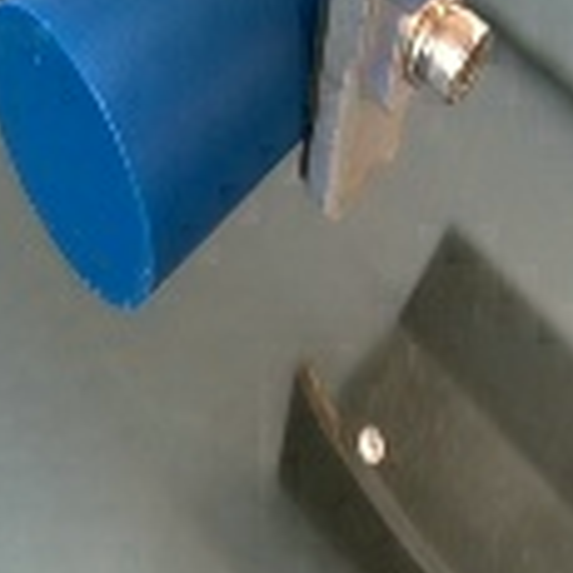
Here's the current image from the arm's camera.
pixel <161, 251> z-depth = 0.111 m
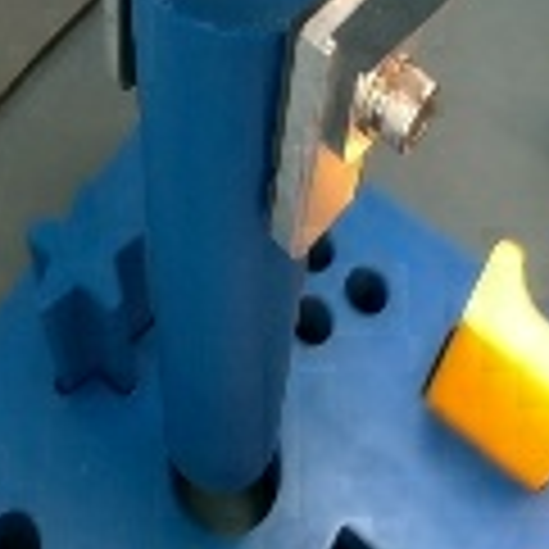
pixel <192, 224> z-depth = 0.150 m
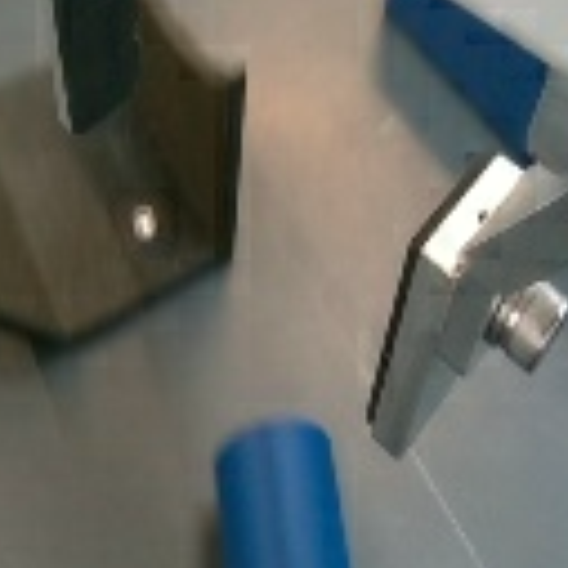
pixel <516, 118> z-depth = 0.345 m
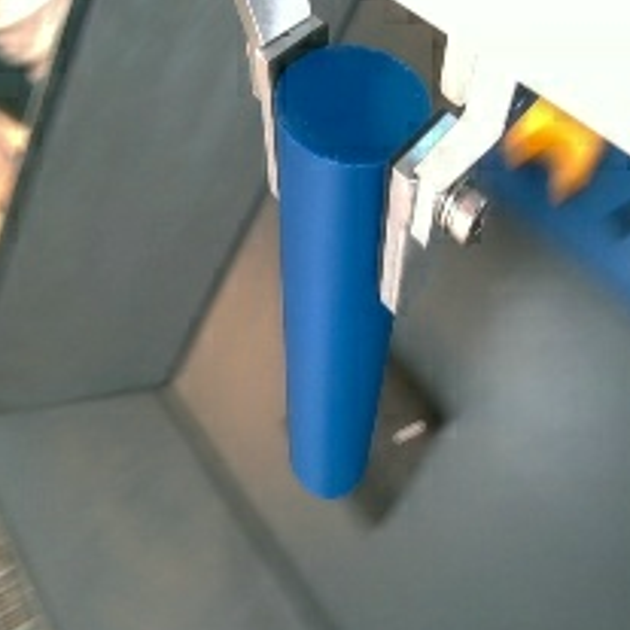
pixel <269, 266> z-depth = 0.528 m
